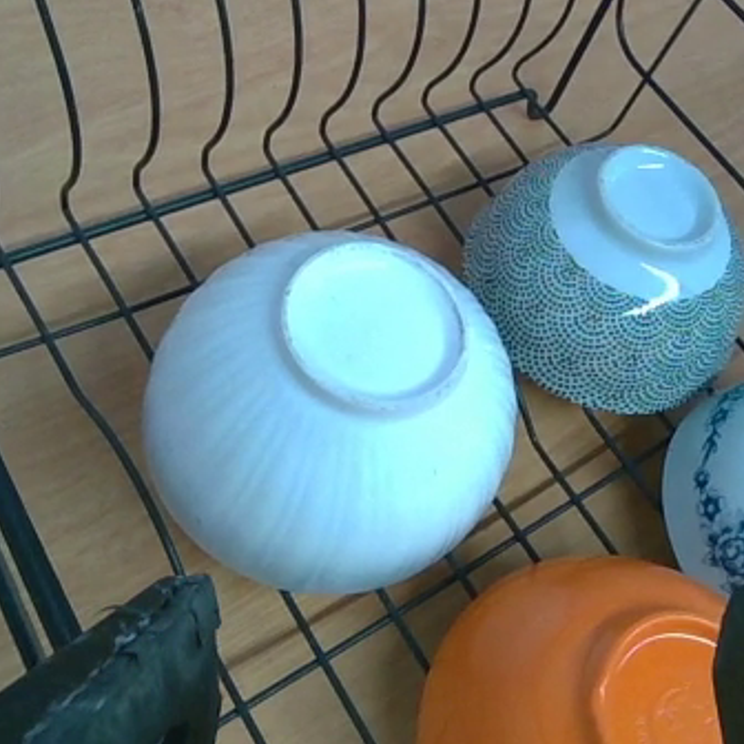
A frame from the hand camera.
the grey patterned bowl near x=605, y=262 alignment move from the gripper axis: right by 0.05 metres / down by 0.04 metres
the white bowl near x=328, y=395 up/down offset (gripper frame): down by 0.05 metres
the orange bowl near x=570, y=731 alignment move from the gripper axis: right by 0.02 metres / down by 0.11 metres
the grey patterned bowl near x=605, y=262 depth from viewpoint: 0.30 metres
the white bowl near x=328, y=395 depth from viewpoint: 0.23 metres
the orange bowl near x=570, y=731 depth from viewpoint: 0.21 metres
